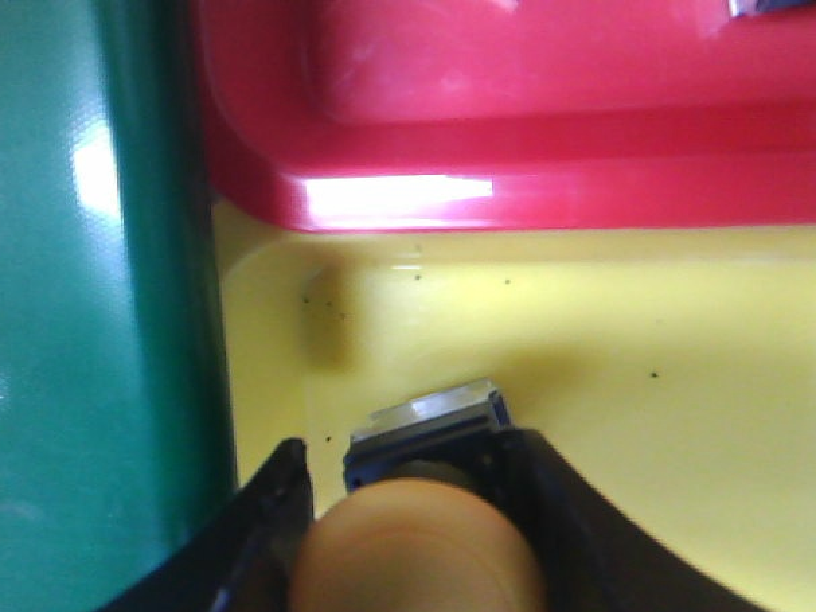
Query: What's the depth of the yellow tray at (670, 355) in this frame?
Result: 161 mm.
Query: Report the yellow tray at (670, 355)'s offset above or below the gripper's aim line in the gripper's frame.
Result: 4 mm up.
Query: The yellow tray at (670, 355): left or right of the hand?
Result: Right.
